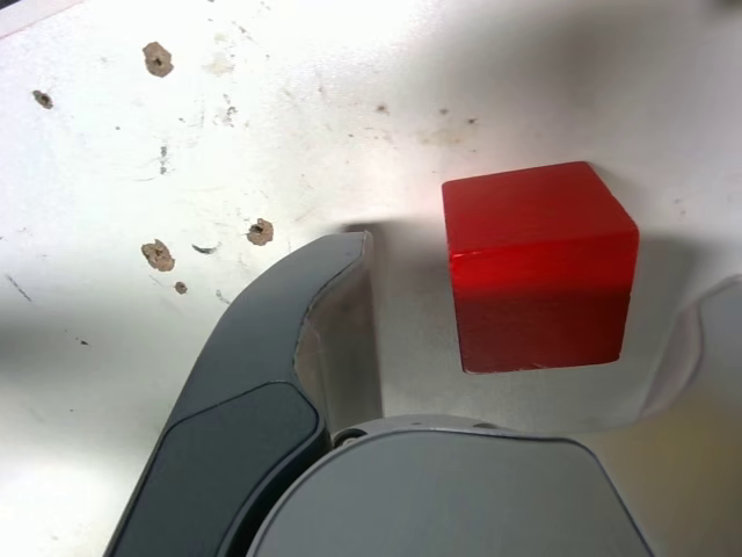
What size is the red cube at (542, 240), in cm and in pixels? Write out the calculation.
Actual span: about 5.4 cm
Edge pixels: (536, 168), (555, 367)
Apparent span = sqrt((555 - 536)^2 + (367 - 168)^2) = 200 px
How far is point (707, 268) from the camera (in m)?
0.142
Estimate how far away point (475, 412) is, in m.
0.191
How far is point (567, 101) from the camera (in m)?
0.117
